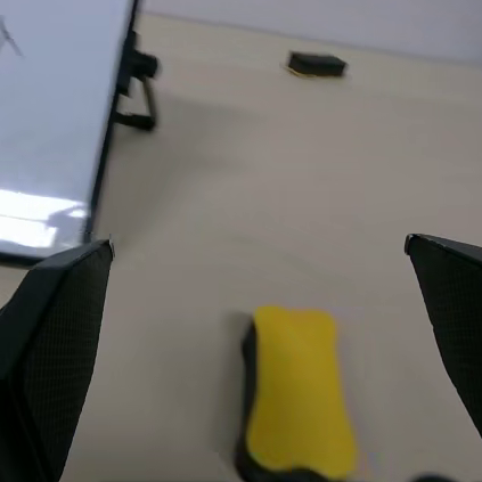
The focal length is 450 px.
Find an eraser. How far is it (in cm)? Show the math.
Location: (296, 402)
Edge pixels: (243, 397), (343, 397)
Size in the image = 343 - 243 = 100 px
Real size ≈ 3.9 cm
Distance = focal length · real size / size in the image = 450 · 3.9 / 100 = 17.6 cm
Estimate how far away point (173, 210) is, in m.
0.267
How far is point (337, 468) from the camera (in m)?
0.152
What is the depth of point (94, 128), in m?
0.238
